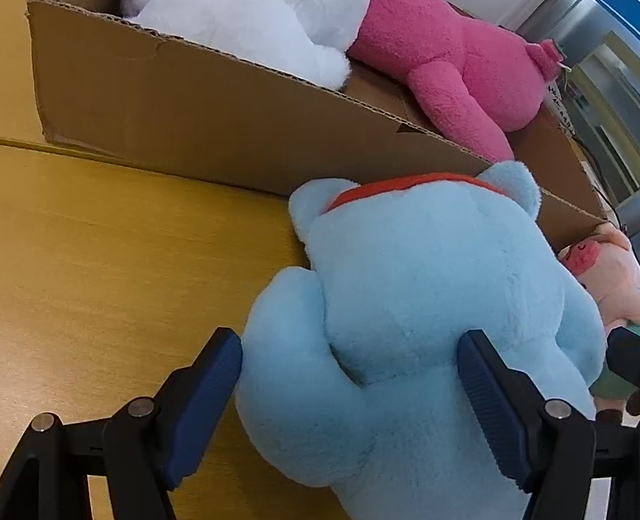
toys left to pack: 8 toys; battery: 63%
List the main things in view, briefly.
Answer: Soft toys, a cardboard box, a table and gripper fingers
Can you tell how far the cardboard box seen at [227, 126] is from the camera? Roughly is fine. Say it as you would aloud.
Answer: Six inches.
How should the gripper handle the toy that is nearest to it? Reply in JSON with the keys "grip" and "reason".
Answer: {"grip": "gentle but firm, around the body", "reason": "it is soft and squashes easily"}
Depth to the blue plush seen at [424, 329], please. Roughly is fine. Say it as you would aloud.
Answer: Five inches.
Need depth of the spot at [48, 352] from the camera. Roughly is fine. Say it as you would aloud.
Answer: Five inches.
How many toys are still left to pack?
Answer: 8 toys
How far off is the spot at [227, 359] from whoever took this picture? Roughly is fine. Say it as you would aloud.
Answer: Four inches.
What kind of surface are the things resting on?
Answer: They are resting on a yellowish-brown, wood-look tabletop.
